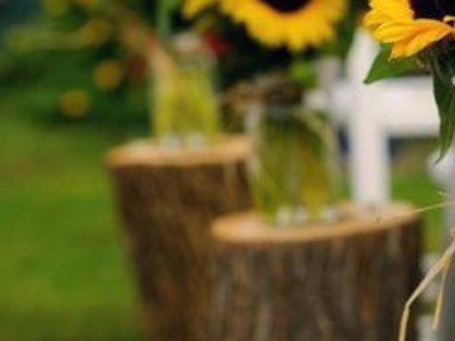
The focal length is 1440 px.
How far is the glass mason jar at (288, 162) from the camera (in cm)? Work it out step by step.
Edges: (283, 83), (301, 223)
Real size ≈ 25.8 cm
Size in pixels = √((301 − 283)² + (223 − 83)²) = 141 px
Depth = focal length × real size / size in pixels = 1440 × 25.8 / 141 = 263.5 cm
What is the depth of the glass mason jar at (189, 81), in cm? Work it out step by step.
Edges: (180, 35), (188, 141)
Real size ≈ 27.4 cm
Size in pixels = √((188 − 180)² + (141 − 35)²) = 106 px
Depth = focal length × real size / size in pixels = 1440 × 27.4 / 106 = 372.2 cm
